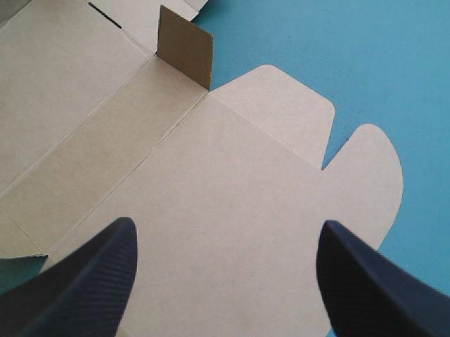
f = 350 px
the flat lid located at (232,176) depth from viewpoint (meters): 0.43
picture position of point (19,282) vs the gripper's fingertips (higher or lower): lower
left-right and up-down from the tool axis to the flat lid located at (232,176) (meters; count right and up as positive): 0.01, -0.11
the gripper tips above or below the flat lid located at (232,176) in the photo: below
